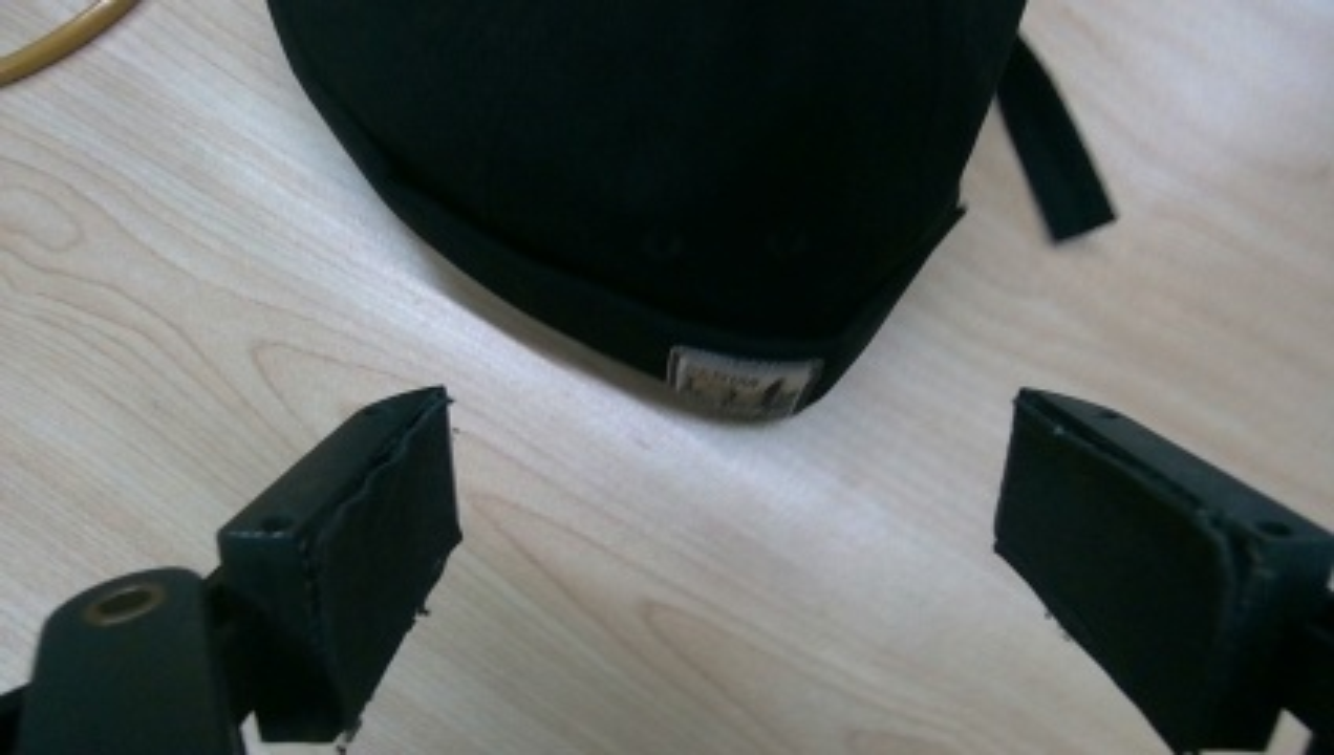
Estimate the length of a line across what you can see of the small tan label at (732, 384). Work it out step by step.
Actual size ~ 3.3 cm
Endpoints: (669, 379), (810, 392)
Size in the image = sqrt((810 - 669)**2 + (392 - 379)**2) = 142 px
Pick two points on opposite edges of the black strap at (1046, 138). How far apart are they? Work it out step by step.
Actual size ~ 1.9 cm
Endpoints: (1018, 152), (1075, 126)
Size in the image = sqrt((1075 - 1018)**2 + (152 - 126)**2) = 63 px
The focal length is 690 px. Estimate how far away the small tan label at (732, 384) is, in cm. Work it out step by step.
Distance from the camera = focal length * actual size / size in the image = 690 * 3.3 / 142 = 16.0 cm
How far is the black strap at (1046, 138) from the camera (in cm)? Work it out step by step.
Distance from the camera = focal length * actual size / size in the image = 690 * 1.9 / 63 = 20.8 cm
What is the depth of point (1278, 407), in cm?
19.5
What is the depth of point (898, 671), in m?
0.17
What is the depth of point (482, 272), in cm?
16.1
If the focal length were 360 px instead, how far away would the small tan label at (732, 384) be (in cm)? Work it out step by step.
Distance from the camera = focal length * actual size / size in the image = 360 * 3.3 / 142 = 8.4 cm
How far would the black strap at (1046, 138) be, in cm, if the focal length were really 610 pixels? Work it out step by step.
Distance from the camera = focal length * actual size / size in the image = 610 * 1.9 / 63 = 18.4 cm
